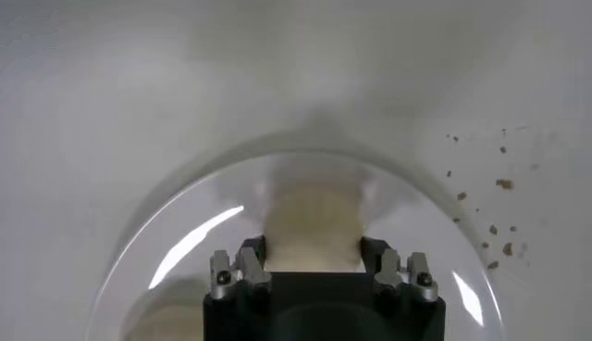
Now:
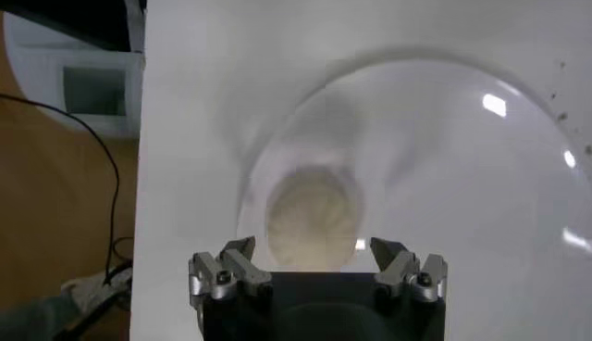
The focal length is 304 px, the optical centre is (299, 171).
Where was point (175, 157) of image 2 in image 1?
[18, 276]
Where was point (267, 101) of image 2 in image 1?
[129, 202]
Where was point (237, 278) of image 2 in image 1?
on the gripper
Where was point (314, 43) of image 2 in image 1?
[180, 133]
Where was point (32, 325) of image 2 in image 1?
out of view
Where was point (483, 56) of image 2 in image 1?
[369, 136]
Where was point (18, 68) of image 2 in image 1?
out of view
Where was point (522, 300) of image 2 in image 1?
out of view
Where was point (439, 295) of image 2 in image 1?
on the gripper
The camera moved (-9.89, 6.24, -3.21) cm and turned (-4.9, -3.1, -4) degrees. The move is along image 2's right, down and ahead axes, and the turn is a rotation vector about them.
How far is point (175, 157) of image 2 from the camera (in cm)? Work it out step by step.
In image 1: (18, 276)
Lens distortion: small
Corrected for the turn = (18, 276) rotated by (4.9, 3.1, 4) degrees = (47, 226)
Parallax in x = 47 - 175 = -128 px
Pixels from centre = 47 - 299 = -252 px
Depth = (focal length * move right - pixels from centre * move ahead) / parallax = (304 * (-9.89) - (-252) * (-3.21)) / (-128) = (-3006.56 - 808.92) / (-128) = -3815.48 / (-128) = 29.8 cm
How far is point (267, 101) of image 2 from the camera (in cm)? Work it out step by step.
In image 1: (129, 202)
Lens distortion: small
Corrected for the turn = (129, 202) rotated by (4.9, 3.1, 4) degrees = (150, 164)
Parallax in x = 150 - 267 = -117 px
Pixels from centre = 150 - 299 = -149 px
Depth = (focal length * move right - pixels from centre * move ahead) / parallax = (304 * (-9.89) - (-149) * (-3.21)) / (-117) = (-3006.56 - 478.29) / (-117) = -3484.85 / (-117) = 29.8 cm
